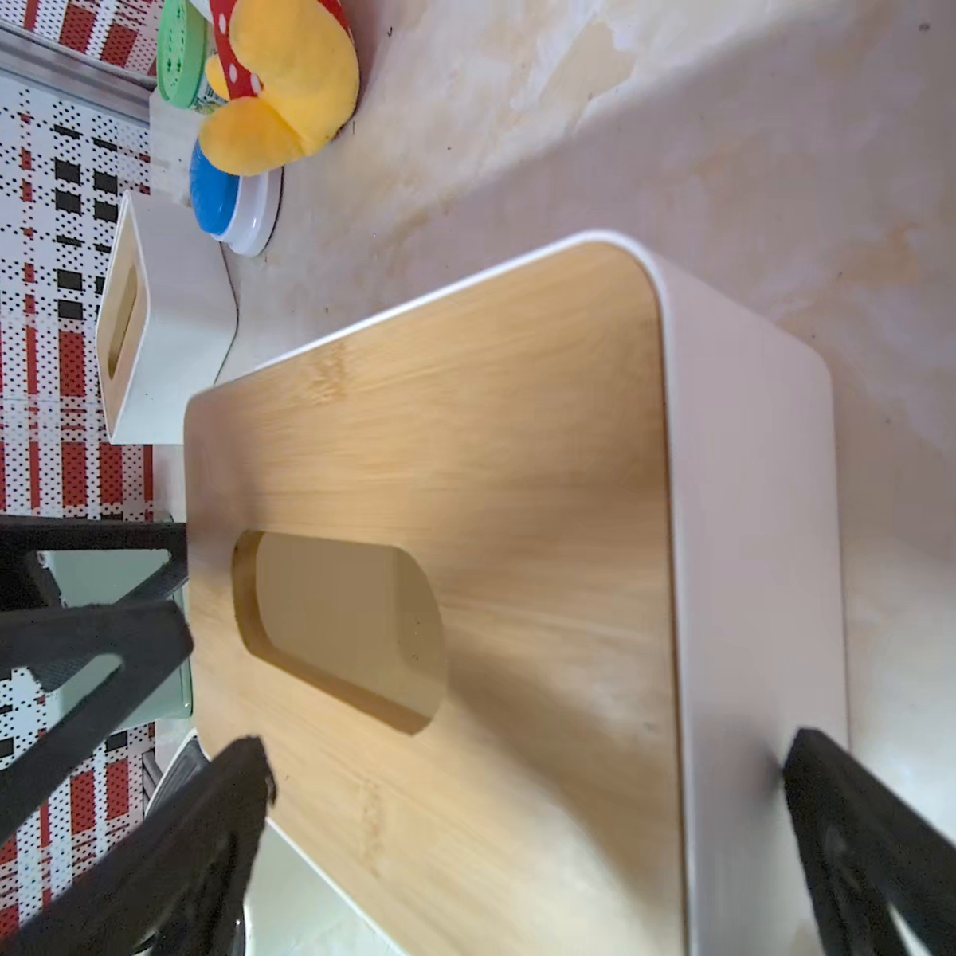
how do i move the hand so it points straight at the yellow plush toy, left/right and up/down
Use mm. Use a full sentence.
The alignment correction needed for the yellow plush toy in the gripper frame is 111 millimetres left and 132 millimetres up.
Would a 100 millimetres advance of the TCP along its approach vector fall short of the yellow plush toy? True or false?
True.
